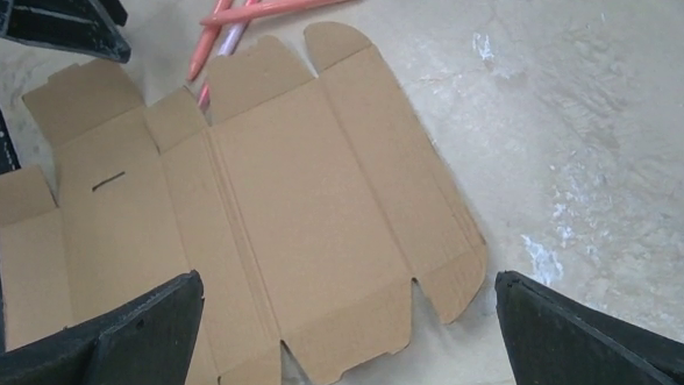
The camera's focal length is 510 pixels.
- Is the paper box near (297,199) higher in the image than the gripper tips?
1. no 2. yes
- 2.
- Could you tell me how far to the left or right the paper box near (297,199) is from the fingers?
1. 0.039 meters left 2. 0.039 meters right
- 1.
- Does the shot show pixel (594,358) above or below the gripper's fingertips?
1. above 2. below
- 2.
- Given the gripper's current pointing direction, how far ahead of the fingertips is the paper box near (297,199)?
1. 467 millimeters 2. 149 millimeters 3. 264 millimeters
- 2.
